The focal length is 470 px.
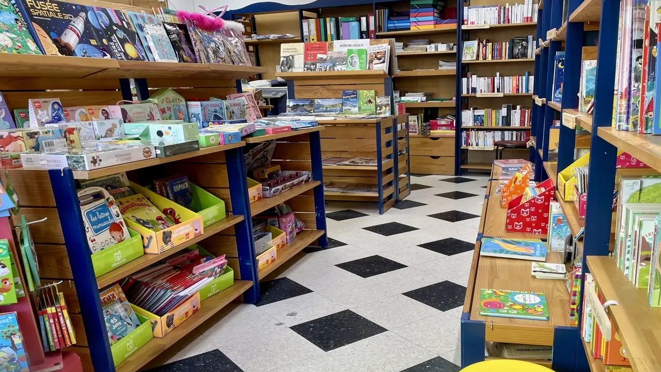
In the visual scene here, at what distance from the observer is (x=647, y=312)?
3.13 feet

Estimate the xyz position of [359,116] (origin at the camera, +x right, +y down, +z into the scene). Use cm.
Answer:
(24, -57, 388)

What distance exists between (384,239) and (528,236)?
1.23 m

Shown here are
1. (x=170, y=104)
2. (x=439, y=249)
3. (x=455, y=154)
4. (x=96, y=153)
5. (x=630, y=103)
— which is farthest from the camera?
(x=455, y=154)

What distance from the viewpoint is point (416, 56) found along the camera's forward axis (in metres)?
5.80

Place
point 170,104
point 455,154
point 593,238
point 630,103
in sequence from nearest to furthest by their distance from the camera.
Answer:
point 630,103 < point 593,238 < point 170,104 < point 455,154

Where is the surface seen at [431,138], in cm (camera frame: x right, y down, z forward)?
(121, -57, 559)

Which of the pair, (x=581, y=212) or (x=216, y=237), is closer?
(x=581, y=212)

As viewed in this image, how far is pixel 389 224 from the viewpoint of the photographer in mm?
3706

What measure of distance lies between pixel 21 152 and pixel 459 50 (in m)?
4.76

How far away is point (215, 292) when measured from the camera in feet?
7.32

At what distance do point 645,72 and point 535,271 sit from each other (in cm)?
104

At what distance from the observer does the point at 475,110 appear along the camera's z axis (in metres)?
5.46

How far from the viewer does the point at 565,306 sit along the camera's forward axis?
1.54 metres

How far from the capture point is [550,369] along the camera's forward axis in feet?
4.28

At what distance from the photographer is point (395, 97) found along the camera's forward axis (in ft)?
15.5

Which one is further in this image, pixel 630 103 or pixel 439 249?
pixel 439 249

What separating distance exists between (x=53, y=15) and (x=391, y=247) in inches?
89.4

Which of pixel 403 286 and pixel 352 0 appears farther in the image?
pixel 352 0

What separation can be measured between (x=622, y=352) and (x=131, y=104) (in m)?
2.01

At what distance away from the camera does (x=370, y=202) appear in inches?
175

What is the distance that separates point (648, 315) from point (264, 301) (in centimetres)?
181

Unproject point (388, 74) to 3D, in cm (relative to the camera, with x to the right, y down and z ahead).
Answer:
(50, -98, 408)
